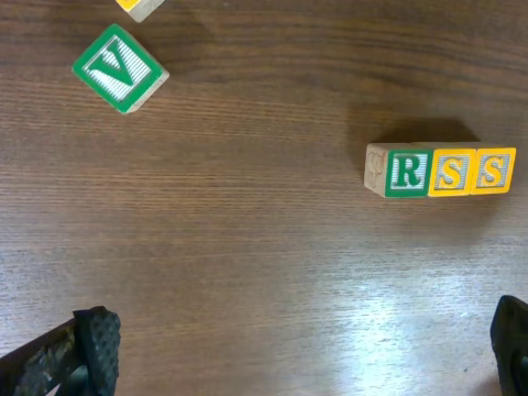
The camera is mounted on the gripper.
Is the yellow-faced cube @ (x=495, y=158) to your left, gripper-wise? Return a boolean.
false
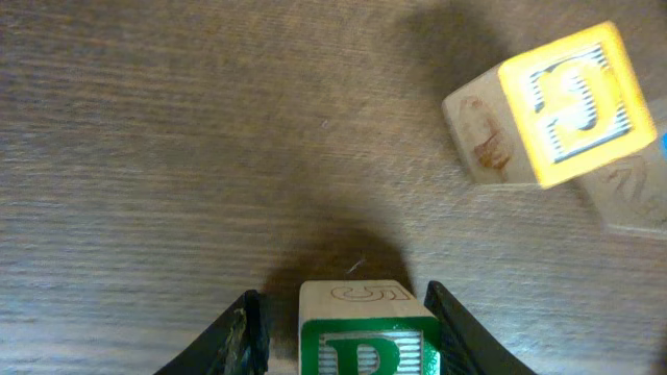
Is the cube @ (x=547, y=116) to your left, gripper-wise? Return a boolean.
false
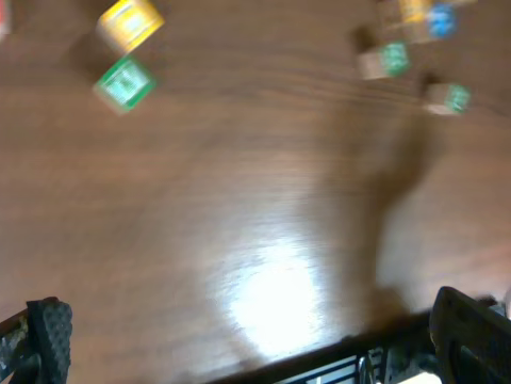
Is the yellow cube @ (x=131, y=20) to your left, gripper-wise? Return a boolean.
true
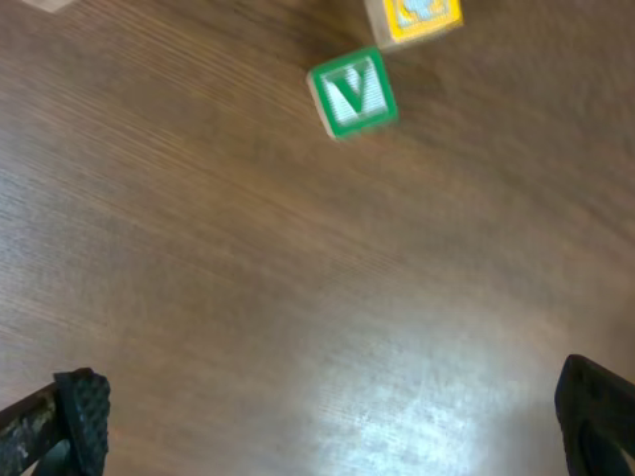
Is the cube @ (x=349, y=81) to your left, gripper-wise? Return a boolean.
false
